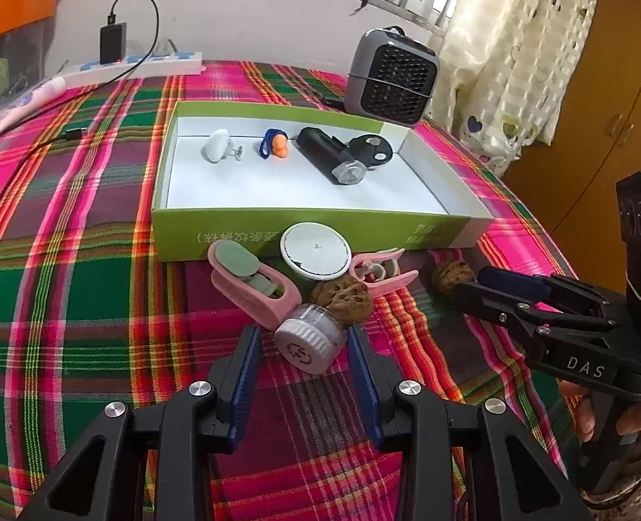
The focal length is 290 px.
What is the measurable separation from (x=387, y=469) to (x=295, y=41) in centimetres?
70.6

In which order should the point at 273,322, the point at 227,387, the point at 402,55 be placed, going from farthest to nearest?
the point at 402,55 → the point at 273,322 → the point at 227,387

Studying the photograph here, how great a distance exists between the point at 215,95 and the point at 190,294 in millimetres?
283

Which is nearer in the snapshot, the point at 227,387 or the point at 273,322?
the point at 227,387

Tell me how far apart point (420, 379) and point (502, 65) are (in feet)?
2.747

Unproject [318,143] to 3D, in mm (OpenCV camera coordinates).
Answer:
(-1, -99, 231)

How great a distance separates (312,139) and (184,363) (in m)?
0.199

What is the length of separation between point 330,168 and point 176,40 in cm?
50.4

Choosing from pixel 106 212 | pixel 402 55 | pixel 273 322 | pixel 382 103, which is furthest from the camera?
pixel 382 103

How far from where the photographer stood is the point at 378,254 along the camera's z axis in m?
0.165

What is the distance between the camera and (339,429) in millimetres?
112

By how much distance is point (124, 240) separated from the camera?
0.454 feet

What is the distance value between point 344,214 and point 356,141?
5.77 inches

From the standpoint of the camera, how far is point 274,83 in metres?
0.384

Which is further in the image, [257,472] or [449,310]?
[449,310]

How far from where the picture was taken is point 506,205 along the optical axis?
33.9 centimetres

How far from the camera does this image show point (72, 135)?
177mm

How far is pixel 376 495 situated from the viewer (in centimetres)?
9.4

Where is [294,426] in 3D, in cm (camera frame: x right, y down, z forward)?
(-1.0, 7.0, 10.8)

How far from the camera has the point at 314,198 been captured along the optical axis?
0.686 ft

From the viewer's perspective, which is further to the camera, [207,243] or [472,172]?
[472,172]

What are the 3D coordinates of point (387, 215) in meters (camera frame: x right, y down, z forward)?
(0.039, -0.025, 0.162)

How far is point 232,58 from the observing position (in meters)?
0.487
